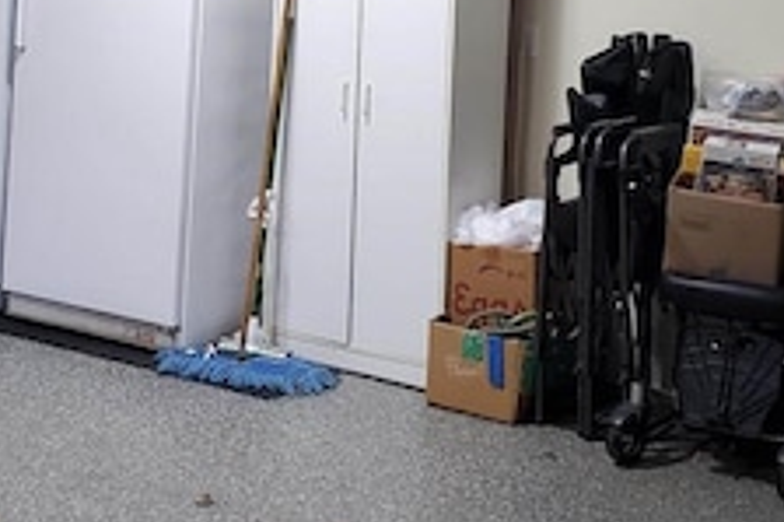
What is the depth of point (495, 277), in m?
5.172
